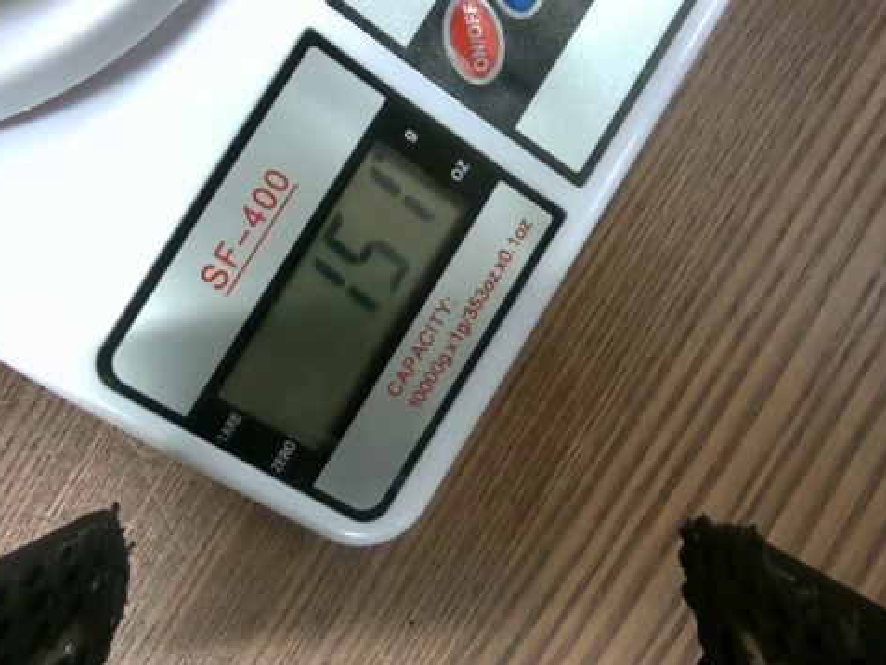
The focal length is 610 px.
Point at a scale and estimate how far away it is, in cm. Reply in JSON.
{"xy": [257, 242], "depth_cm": 10.1}
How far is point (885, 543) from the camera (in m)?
0.137
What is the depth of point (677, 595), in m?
0.132
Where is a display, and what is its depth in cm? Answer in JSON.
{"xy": [301, 372], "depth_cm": 10.4}
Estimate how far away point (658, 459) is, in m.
0.131
